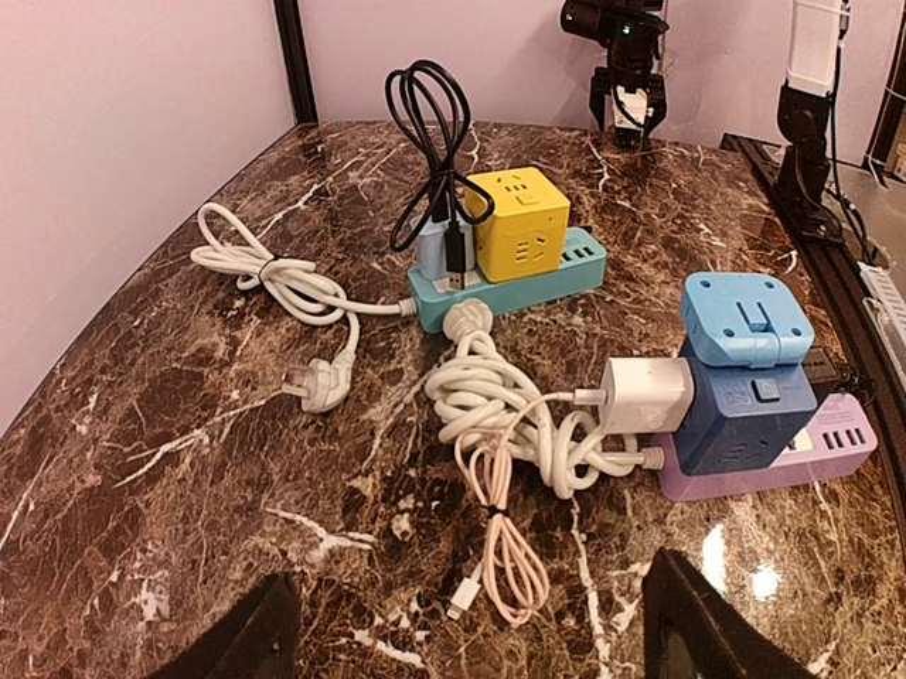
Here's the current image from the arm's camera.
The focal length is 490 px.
Which of these two is farther away from the gripper's fingertips: the yellow cube located at (x=520, y=239) or the plug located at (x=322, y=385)?

yellow cube

Which side should the teal power strip be moved toward, right or left in this photo, to come in line with the gripper?

left

On screen, relative to the teal power strip, is the plug up or down?

down

Would the gripper fingertips overshoot the teal power strip given a forward move of 25 in?

Yes

